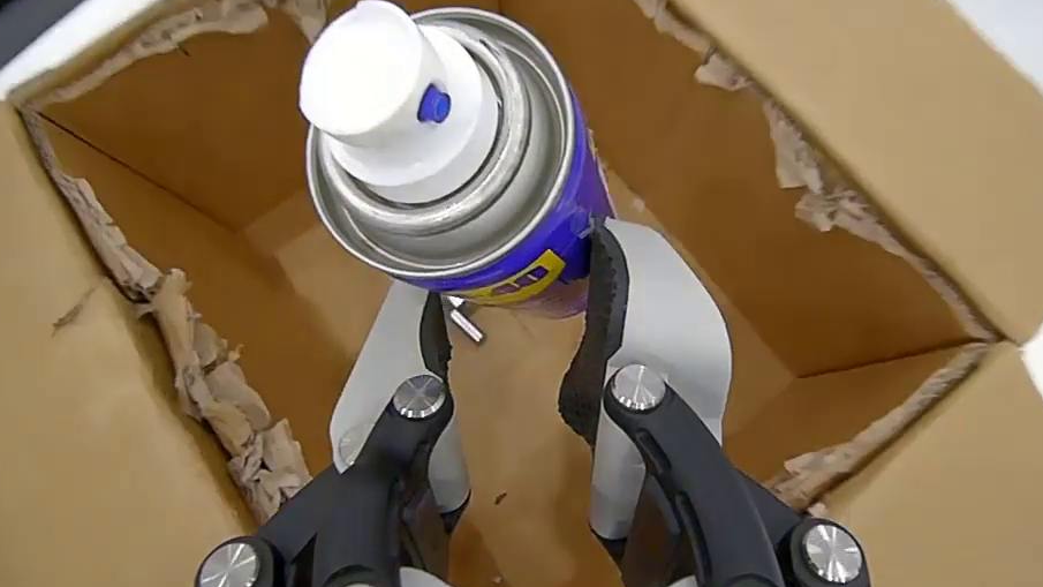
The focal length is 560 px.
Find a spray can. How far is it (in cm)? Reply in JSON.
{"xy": [452, 164], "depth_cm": 7.9}
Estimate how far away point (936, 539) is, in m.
0.17
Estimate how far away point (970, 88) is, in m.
0.22
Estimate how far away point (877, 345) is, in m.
0.24
